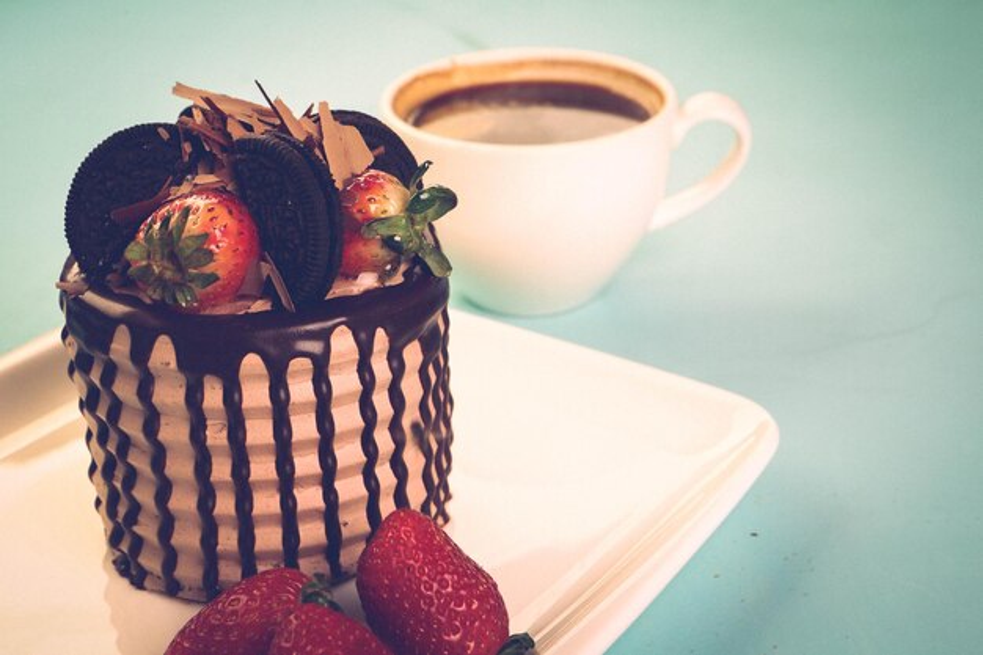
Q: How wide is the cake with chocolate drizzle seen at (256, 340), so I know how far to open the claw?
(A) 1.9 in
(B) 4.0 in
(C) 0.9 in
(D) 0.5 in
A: B
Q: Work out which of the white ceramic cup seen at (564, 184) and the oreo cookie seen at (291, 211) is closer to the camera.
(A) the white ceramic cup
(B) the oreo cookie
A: B
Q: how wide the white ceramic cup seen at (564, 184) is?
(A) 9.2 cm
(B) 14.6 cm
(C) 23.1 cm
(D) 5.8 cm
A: A
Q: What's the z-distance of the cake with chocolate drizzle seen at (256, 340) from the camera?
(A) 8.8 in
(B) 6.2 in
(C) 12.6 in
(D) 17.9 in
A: D
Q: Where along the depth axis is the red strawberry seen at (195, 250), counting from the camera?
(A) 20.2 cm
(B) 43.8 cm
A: B
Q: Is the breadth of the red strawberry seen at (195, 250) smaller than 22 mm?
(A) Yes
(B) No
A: B
